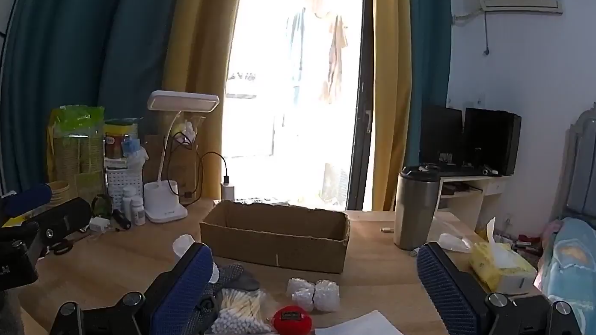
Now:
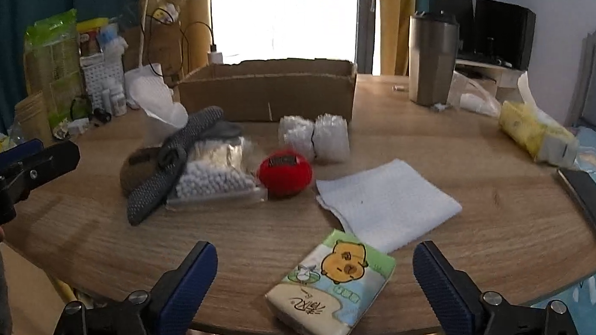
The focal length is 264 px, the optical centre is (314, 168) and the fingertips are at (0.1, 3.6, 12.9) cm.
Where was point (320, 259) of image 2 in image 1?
out of view
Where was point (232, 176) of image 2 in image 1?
[254, 323]
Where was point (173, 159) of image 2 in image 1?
[208, 304]
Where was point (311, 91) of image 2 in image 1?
[311, 249]
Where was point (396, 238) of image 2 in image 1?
out of view
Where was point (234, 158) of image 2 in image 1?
[254, 307]
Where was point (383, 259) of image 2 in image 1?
out of view
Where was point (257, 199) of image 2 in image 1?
out of view
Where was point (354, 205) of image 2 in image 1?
out of view
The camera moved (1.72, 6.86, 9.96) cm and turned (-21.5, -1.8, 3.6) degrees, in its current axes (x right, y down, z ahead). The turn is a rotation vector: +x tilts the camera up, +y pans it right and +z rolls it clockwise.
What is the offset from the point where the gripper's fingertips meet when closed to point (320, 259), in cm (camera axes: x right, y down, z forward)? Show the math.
In image 1: out of view, so can't triangulate
Depth by eye ≈ 14.2 cm
Right of the camera ≈ 0.4 cm
Down from the camera ≈ 5.1 cm
From the fingertips = (right, down, depth) - fingertips = (0.4, 5.1, 14.2) - (0.1, 3.6, 12.9) = (0.3, 1.5, 1.3) cm
Between the fingers? maybe
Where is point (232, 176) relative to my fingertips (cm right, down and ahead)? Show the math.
In image 1: (254, 323)
Lens distortion: too large to triangulate
Depth by eye ≈ 21.3 cm
Right of the camera ≈ -6.8 cm
Down from the camera ≈ 0.6 cm
From the fingertips = (right, down, depth) - fingertips = (-6.8, 0.6, 21.3) - (0.1, 3.6, 12.9) = (-6.9, -3.0, 8.4) cm
Between the fingers? no
